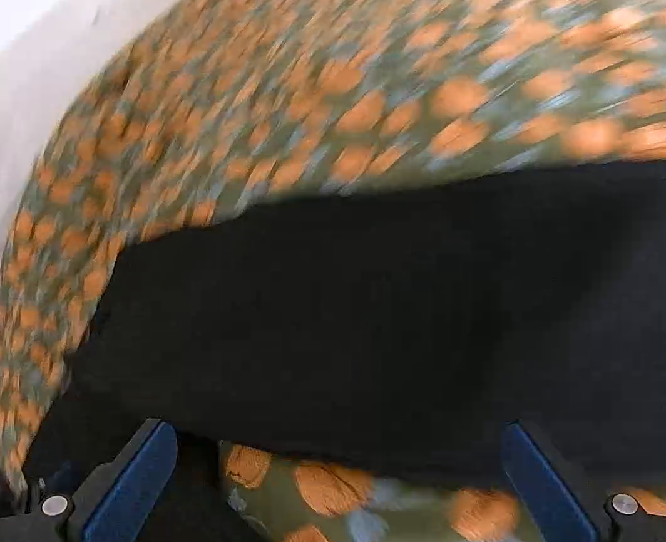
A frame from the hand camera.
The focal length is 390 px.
Prompt: how far behind the spot at (461, 378), depth-wise, is the spot at (318, 119)? Answer in inches. Number only.
Response: 8.7

Prompt: The spot at (531, 332) and the spot at (520, 135): which one is nearer to the camera?
Response: spot at (531, 332)

Prompt: Compute the depth of the spot at (311, 259) in camera coordinates. Answer in inches. Number only.
Response: 9.9

Prompt: Is the spot at (389, 161) or is the spot at (245, 47) the farther one from the camera?
Response: spot at (245, 47)

Prompt: How far is the spot at (461, 378) away from the spot at (520, 135)? Answer in inches. Number only.
Response: 6.7

